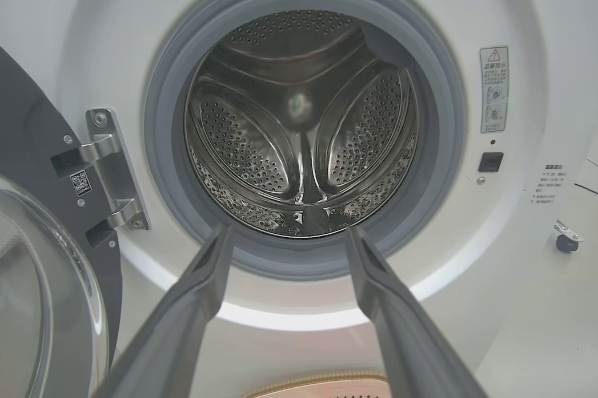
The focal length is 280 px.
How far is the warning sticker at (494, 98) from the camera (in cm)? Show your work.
Actual size: about 6.8 cm
Edges: (494, 47), (495, 132)
Apparent size = sqrt((495 - 494)^2 + (132 - 47)^2) = 85 px
Depth = focal length * actual size / apparent size = 280 * 6.8 / 85 = 22.4 cm
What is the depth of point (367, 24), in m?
0.249
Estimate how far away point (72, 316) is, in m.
0.189
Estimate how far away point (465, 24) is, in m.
0.213
